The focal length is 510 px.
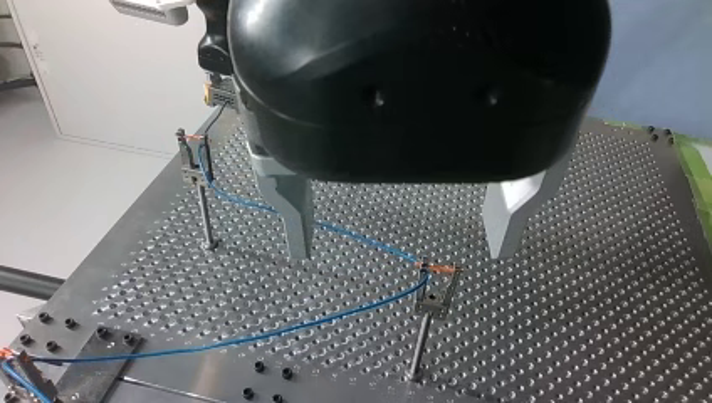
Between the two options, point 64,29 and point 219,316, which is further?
point 64,29

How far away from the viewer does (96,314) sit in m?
0.56

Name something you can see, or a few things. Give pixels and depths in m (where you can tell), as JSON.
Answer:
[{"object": "clip", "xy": [440, 271]}, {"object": "small plate", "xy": [83, 378], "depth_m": 0.502}, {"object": "blue cable", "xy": [254, 338]}]

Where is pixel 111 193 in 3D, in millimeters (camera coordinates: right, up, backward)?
(-868, 81, -1779)

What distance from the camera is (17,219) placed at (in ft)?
5.43

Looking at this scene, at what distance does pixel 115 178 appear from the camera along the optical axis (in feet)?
6.02

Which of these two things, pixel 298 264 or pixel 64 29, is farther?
pixel 64 29

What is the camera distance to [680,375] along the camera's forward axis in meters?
0.56

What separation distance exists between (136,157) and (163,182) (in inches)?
52.43

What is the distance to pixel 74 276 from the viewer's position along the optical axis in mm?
602

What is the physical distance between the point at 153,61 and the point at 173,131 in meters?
0.27

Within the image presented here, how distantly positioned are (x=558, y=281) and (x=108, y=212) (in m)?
1.52

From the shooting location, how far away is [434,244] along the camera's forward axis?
68.7 cm

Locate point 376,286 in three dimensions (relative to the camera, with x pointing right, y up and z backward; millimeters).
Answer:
(19, -85, -625)

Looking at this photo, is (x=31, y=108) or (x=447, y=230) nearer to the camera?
(x=447, y=230)

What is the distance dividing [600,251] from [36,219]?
1.69 m

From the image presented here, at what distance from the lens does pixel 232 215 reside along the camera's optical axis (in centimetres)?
70.2

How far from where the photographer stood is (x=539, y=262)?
0.68 metres
